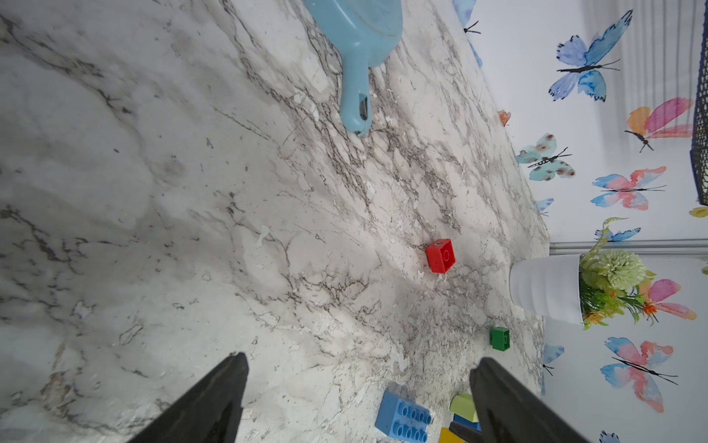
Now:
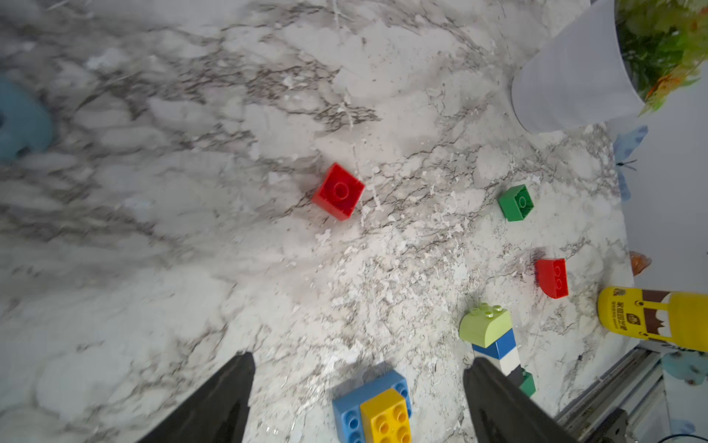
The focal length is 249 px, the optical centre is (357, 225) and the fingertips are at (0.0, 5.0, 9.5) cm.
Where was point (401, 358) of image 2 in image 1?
[421, 394]
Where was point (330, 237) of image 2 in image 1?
[422, 277]
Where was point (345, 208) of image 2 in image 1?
[445, 267]
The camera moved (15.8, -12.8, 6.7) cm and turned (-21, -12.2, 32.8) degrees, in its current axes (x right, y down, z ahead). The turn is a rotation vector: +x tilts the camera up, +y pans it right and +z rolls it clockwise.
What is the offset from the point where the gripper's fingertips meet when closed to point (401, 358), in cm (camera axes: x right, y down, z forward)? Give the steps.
Same point in image 1: (421, 394)
Lens distortion: small
Corrected for the turn = (421, 394) rotated by (21, 12.2, -32.8) degrees = (524, 227)
Parallax in y = 227 − 358 = -131 px
Pixels from centre = 227 − 225 = 2 px
Depth = (focal length × move down − pixels from centre × move ahead) ÷ parallax = (249 × (-12.8) − 2 × 6.7) ÷ (-131) = (-3187.2 − 13.4) ÷ (-131) = -3200.6 ÷ (-131) = 24.4 cm
Right of the camera ≈ 4.3 cm
Down from the camera ≈ 12.2 cm
From the fingertips = (right, down, depth) − fingertips = (4.3, 12.2, 24.4) − (0.0, 5.0, 9.5) = (4.3, 7.2, 14.9) cm
Is that point where the fingertips would close? no
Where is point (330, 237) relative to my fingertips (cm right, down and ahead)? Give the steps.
Same point in image 1: (422, 277)
Lens distortion: small
Corrected for the turn = (422, 277) rotated by (21, 12.2, -32.8) degrees = (476, 125)
Parallax in x = 476 − 330 = 146 px
Pixels from centre = 476 − 357 = 119 px
Depth = (focal length × move right − pixels from centre × move ahead) ÷ parallax = (249 × 15.8 − 119 × 6.7) ÷ 146 = (3934.2 − 797.3) ÷ 146 = 3136.9 ÷ 146 = 21.5 cm
Right of the camera = (x − centre x) × depth ÷ focal length = (330 − 357) × 21.5 ÷ 249 = -2.3 cm
Down from the camera = (y − centre y) × depth ÷ focal length = (237 − 225) × 21.5 ÷ 249 = 1.0 cm
From the fingertips = (right, down, depth) − fingertips = (-2.3, 1.0, 21.5) − (0.0, 5.0, 9.5) = (-2.3, -4.0, 12.0) cm
Is that point where the fingertips would close? no
